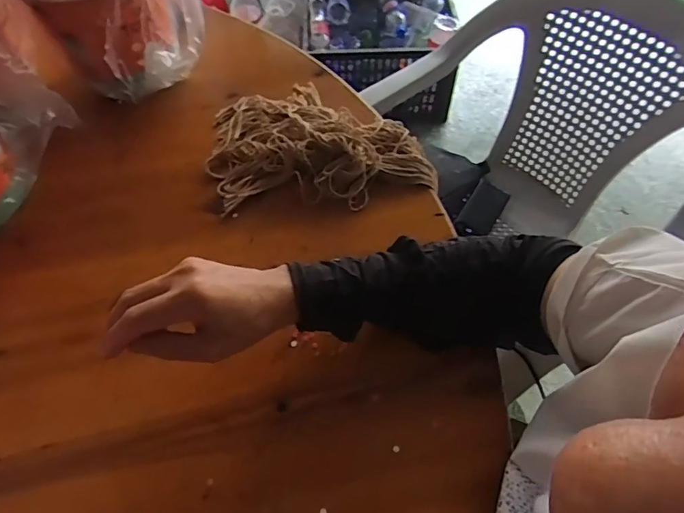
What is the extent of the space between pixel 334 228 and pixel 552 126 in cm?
61.7

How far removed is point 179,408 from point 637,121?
0.828 metres

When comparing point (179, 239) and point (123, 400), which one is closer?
point (123, 400)

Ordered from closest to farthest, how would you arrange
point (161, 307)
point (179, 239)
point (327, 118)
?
point (161, 307) < point (179, 239) < point (327, 118)

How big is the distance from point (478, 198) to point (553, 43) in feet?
1.025

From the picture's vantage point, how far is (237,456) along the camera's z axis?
37.8 cm

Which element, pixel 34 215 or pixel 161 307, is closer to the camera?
pixel 161 307

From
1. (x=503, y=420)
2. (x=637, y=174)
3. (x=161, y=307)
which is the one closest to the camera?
(x=161, y=307)

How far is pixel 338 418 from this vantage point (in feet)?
1.299

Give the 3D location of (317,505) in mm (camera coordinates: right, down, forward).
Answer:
(-19, 189, 358)

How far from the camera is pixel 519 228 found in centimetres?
97.3

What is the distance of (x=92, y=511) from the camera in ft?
1.175

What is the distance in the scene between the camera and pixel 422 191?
52.2 cm

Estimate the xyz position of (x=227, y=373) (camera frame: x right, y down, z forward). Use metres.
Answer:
(-0.100, 0.102, 0.411)

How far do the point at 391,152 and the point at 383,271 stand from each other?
0.677ft

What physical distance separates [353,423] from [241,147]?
0.325 meters

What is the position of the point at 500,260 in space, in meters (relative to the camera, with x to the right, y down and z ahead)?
(0.129, 0.003, 0.383)

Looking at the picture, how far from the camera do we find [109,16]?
1.657ft

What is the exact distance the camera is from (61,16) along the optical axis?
0.506 meters

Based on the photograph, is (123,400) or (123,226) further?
(123,226)

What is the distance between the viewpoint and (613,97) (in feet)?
2.647

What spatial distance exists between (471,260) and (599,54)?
640 millimetres

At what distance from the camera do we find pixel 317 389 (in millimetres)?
409
